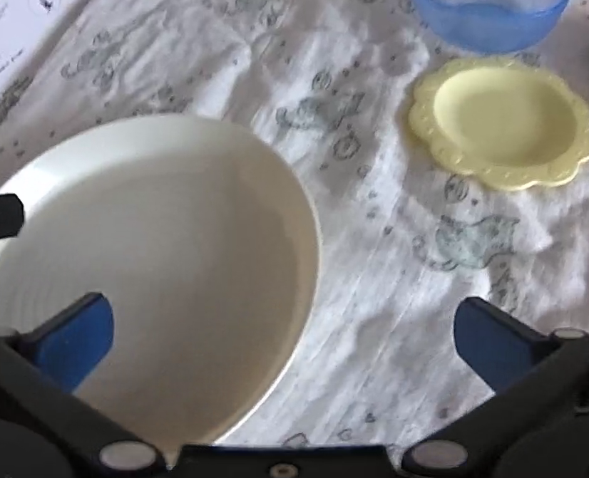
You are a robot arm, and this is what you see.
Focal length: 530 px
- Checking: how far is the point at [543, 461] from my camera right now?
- 0.055 meters
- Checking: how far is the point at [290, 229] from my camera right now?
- 0.216 meters
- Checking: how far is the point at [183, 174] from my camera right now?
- 0.255 meters
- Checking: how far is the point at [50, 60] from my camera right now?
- 0.366 meters
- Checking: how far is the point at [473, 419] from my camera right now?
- 0.067 meters
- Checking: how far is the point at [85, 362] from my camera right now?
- 0.111 meters
